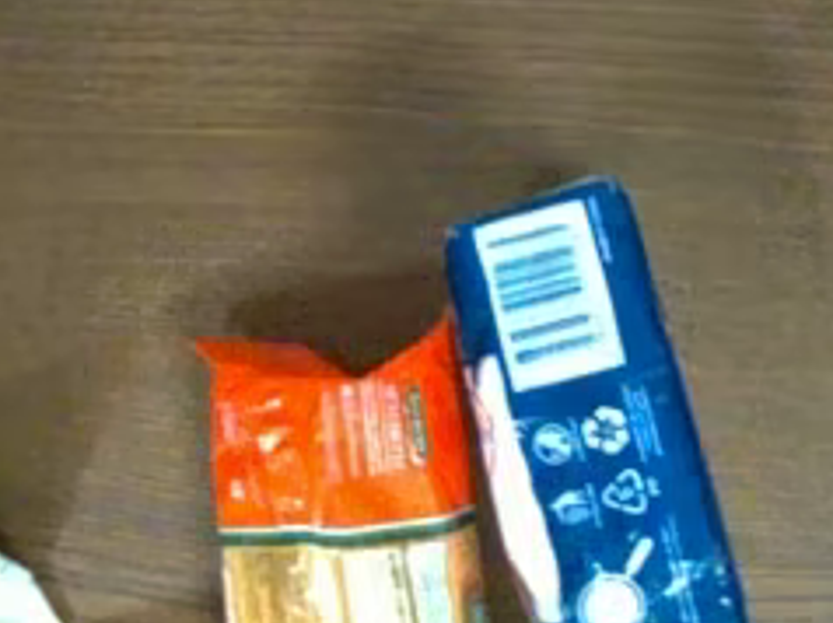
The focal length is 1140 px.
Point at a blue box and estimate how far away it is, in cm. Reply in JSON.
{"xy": [607, 502], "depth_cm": 30.0}
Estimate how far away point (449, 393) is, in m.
0.342
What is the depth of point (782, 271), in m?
0.377
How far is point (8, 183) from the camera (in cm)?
39.6
